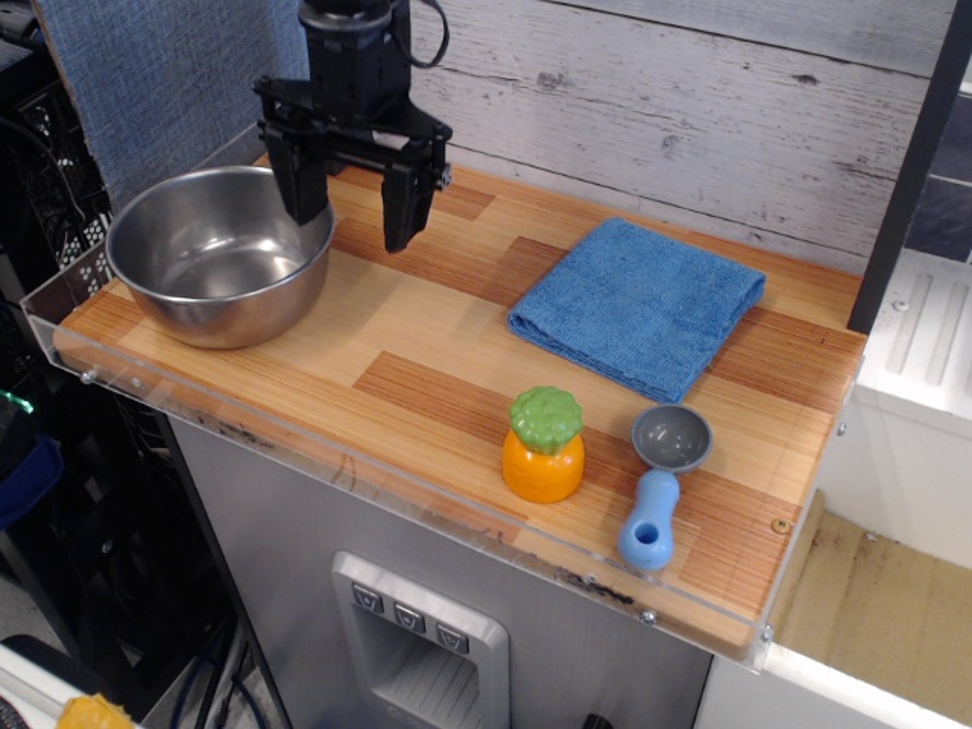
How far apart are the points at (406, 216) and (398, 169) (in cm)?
2.4
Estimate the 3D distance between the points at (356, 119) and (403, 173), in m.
0.03
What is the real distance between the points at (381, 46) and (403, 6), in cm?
2.3
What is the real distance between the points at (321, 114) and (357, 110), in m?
0.02
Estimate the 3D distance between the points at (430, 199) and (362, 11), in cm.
9.7
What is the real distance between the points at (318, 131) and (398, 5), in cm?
7.3
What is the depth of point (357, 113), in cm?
41.7
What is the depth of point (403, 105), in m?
0.43
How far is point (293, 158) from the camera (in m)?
0.45
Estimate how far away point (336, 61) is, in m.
0.41
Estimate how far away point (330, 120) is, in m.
0.42
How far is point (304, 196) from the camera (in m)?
0.47
